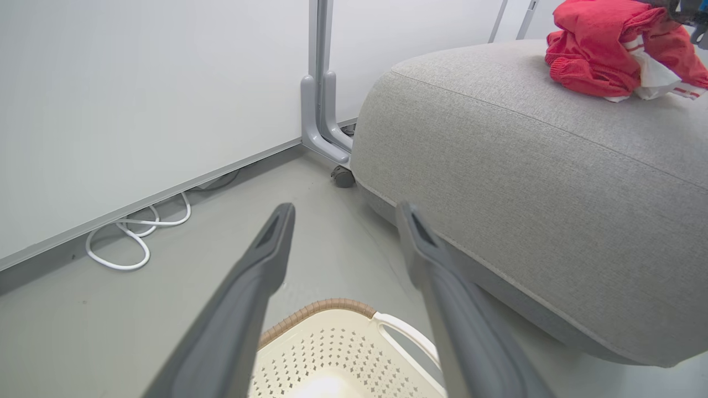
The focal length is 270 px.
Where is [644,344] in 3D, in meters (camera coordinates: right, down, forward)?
(0.343, 0.181, 0.295)

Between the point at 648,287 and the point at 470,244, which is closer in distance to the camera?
the point at 648,287

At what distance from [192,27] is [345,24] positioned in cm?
37.1

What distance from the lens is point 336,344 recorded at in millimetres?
341

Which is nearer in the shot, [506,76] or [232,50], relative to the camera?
[506,76]

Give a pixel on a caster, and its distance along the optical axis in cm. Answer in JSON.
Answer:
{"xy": [343, 177], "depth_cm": 70.8}

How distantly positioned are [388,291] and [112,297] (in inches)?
18.64

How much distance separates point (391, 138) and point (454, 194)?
136 mm

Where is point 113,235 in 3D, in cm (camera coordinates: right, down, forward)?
(-48.4, 9.0, 52.5)

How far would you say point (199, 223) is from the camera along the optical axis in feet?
1.893

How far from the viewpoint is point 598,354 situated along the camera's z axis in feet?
1.154

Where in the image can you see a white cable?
(146,251)

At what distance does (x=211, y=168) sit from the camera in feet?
1.923

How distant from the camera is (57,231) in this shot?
42.1cm

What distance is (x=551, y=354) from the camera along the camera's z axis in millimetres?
420

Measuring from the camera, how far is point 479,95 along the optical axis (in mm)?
360

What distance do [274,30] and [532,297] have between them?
653 mm

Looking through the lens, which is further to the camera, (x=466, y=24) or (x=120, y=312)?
(x=466, y=24)

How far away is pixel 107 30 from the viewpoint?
0.356 metres
